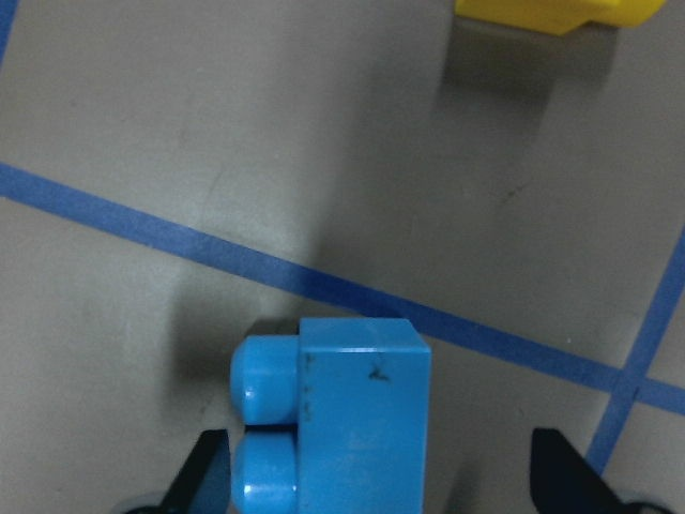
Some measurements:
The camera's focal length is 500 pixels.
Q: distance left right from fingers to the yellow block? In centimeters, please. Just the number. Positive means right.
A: 4.9
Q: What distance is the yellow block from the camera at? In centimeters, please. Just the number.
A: 14.7
